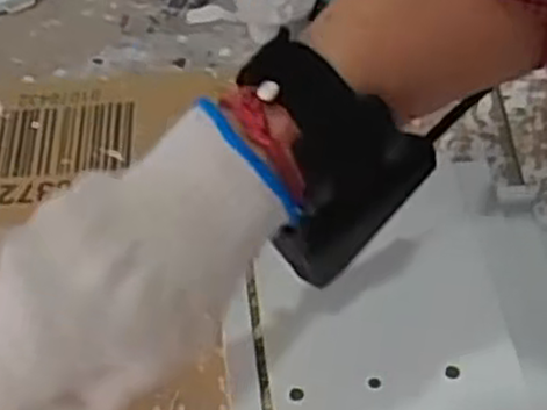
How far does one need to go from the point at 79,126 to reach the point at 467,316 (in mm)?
305

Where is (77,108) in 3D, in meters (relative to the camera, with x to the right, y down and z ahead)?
(-0.128, -0.062, 0.584)

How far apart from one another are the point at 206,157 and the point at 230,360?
0.364 feet

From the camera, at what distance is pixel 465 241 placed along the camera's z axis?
1.317 feet

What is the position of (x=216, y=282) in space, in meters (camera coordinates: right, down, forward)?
(-0.019, 0.025, 0.287)

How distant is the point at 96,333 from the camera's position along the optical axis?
0.907 ft

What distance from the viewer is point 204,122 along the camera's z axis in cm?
30.3

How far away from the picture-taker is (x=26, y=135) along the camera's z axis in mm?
571

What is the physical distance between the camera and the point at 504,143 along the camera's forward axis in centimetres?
53.1

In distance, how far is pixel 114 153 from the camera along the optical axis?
55.7 centimetres

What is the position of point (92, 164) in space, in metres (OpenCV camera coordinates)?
(-0.112, -0.025, 0.552)

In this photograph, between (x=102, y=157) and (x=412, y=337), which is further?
(x=102, y=157)

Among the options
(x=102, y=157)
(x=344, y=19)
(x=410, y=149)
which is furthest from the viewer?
(x=102, y=157)

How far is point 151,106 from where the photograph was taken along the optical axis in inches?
23.04

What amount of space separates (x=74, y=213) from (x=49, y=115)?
0.989 feet

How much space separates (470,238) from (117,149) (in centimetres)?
24.9

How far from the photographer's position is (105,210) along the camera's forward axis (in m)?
0.292

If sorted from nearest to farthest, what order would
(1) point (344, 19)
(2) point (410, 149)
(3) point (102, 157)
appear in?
(1) point (344, 19) → (2) point (410, 149) → (3) point (102, 157)

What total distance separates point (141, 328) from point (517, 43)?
160 millimetres

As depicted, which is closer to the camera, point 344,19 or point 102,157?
point 344,19

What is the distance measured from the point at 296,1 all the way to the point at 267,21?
27 millimetres

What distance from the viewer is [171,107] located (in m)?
0.585
